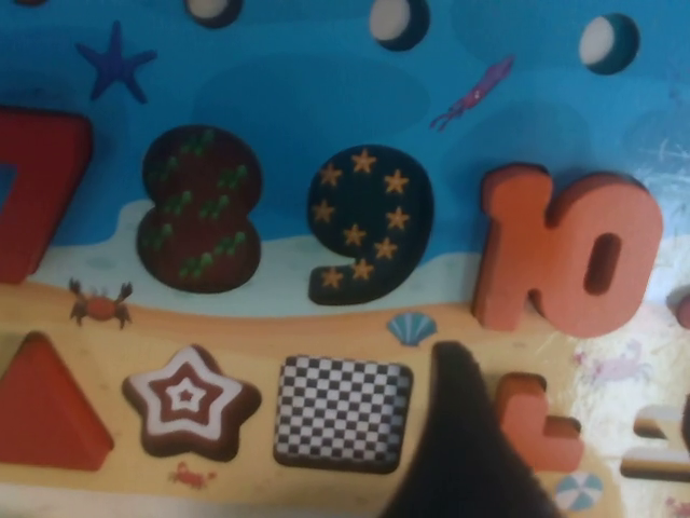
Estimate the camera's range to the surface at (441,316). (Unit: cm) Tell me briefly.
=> The surface at (441,316) lies at roughly 17 cm from the camera.
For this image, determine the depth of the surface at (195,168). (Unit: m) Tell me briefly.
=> The camera sees the surface at (195,168) at a depth of 0.16 m.
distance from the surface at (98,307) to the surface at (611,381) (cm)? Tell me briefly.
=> The surface at (611,381) lies at a distance from the surface at (98,307) of about 14 cm.
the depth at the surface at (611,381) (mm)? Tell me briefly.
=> In this image, the depth of the surface at (611,381) is roughly 174 mm.
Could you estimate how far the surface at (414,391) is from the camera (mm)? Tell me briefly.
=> From where the picture was taken, the surface at (414,391) is about 175 mm away.
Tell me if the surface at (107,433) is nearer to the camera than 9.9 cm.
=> No
